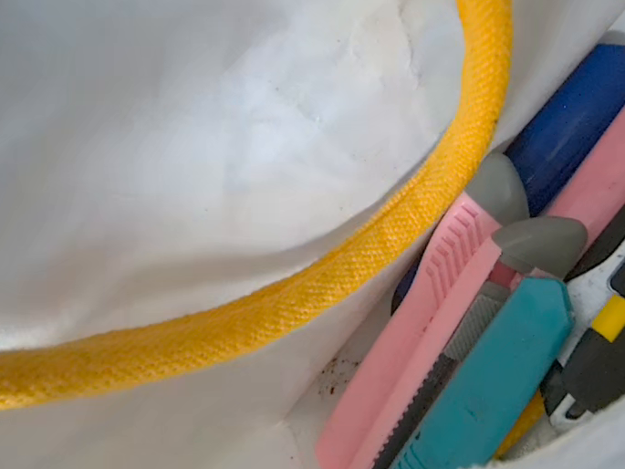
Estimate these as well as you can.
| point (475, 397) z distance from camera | 21.8 centimetres |
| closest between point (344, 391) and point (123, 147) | Point (123, 147) |
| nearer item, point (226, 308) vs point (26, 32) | Point (26, 32) |
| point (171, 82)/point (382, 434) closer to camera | Point (171, 82) |
